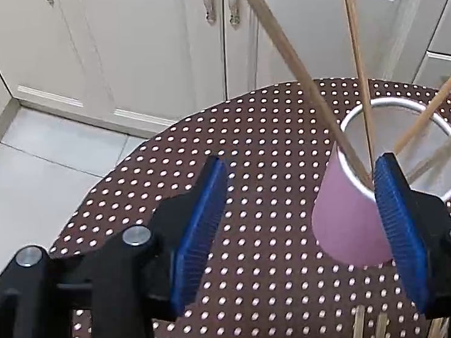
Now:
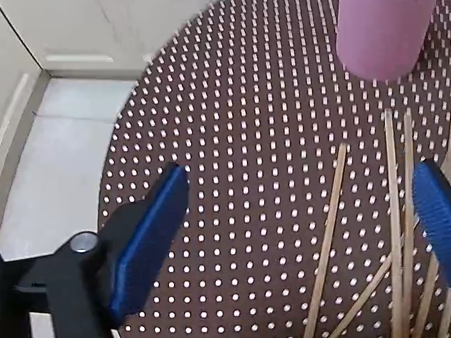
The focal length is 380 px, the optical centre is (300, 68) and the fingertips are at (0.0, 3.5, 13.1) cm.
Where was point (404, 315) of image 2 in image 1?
out of view
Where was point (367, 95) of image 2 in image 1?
[341, 285]
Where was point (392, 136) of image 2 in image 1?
out of view
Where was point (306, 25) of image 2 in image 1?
[293, 166]
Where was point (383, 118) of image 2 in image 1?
[354, 313]
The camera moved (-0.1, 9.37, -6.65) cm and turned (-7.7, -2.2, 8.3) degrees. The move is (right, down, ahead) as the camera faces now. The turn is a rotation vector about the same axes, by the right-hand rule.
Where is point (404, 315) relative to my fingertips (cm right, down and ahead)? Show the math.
Match in image 1: out of view, so can't triangulate
Depth ~ 21.1 cm
Right of the camera ~ 7.1 cm
Down from the camera ~ 16.8 cm
From the fingertips = (right, down, depth) - fingertips = (7.1, 16.8, 21.1) - (0.0, 3.5, 13.1) = (7.1, 13.3, 8.0) cm
Between the fingers? no
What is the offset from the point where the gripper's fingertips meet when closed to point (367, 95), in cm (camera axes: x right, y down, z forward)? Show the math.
Match in image 1: (341, 285)
Lens distortion: too large to triangulate
Depth ~ 33.2 cm
Right of the camera ~ 6.0 cm
Down from the camera ~ 2.4 cm
From the fingertips = (right, down, depth) - fingertips = (6.0, 2.4, 33.2) - (0.0, 3.5, 13.1) = (6.0, -1.1, 20.1) cm
Between the fingers? no
